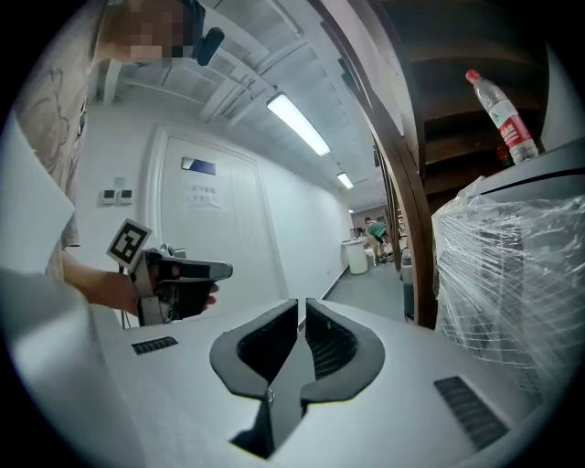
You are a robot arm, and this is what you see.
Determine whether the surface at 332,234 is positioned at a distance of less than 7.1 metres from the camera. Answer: yes
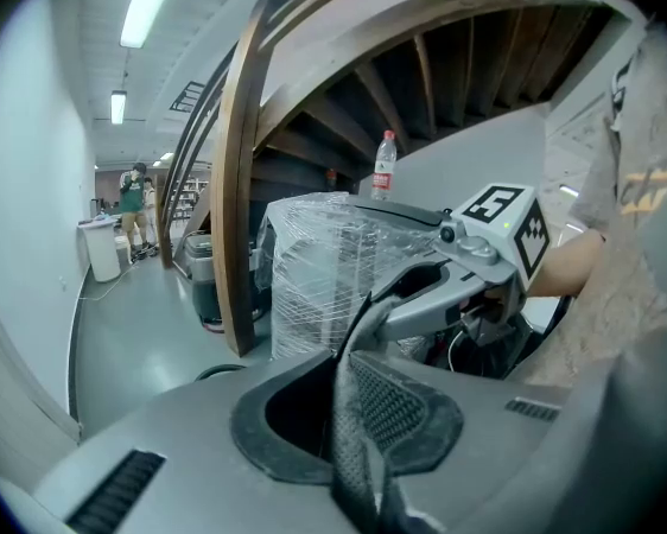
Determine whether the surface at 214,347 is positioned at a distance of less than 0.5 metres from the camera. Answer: no
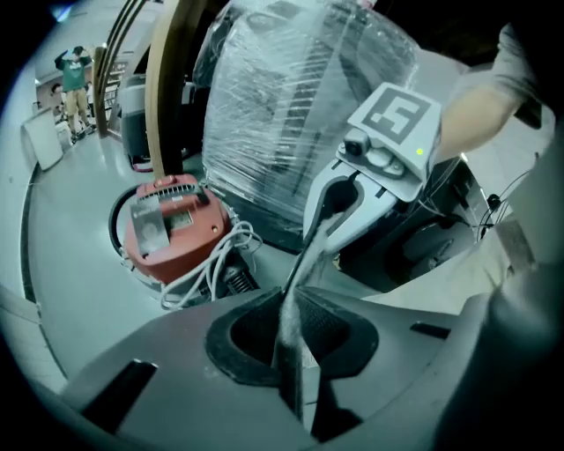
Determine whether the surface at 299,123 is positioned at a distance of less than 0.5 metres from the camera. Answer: yes
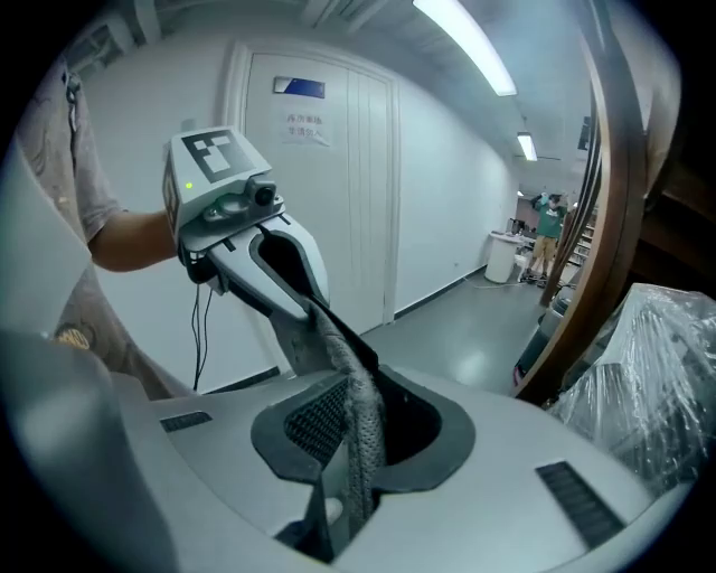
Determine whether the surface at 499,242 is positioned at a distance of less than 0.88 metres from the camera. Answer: no
